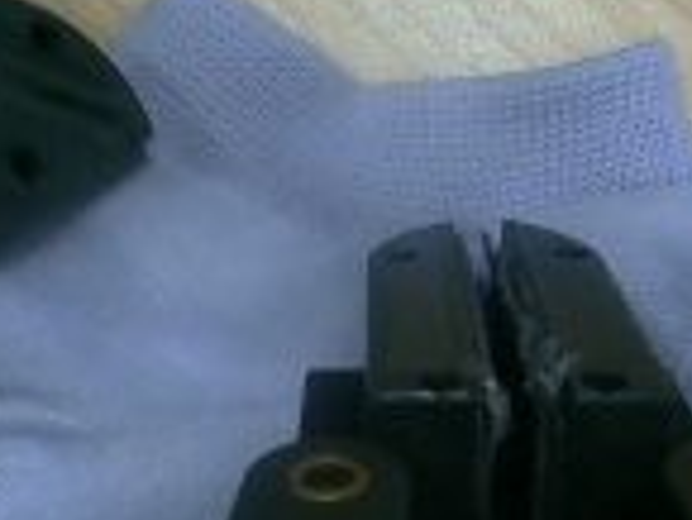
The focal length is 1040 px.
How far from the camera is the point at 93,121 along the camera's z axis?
91 millimetres

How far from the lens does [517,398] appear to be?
8.4 cm

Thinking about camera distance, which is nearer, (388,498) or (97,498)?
(388,498)

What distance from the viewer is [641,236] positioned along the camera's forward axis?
0.309ft

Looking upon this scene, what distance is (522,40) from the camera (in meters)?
0.124

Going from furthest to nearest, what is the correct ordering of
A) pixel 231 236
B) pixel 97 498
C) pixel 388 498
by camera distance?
pixel 231 236
pixel 97 498
pixel 388 498

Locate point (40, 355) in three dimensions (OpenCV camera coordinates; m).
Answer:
(-0.031, 0.010, 0.108)

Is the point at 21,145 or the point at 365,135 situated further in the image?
the point at 365,135

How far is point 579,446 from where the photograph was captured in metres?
0.073

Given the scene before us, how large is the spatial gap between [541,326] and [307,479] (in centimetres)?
2.3

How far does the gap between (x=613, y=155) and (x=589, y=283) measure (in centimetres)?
1.8

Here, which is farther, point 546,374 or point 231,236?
point 231,236

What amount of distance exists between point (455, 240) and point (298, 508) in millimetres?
36

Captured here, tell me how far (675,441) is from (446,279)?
0.024 meters

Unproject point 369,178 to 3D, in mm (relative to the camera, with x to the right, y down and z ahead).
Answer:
(3, -8, 106)

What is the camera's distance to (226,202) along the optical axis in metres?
0.114

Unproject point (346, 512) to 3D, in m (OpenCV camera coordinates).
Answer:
(0.000, 0.016, 0.066)

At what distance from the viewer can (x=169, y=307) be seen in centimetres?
10.5

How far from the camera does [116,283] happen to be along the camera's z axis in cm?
10.9

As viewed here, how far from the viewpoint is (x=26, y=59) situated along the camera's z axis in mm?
89

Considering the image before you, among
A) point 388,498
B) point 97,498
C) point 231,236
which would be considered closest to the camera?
point 388,498

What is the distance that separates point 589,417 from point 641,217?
0.097ft

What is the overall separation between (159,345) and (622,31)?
2.62 inches
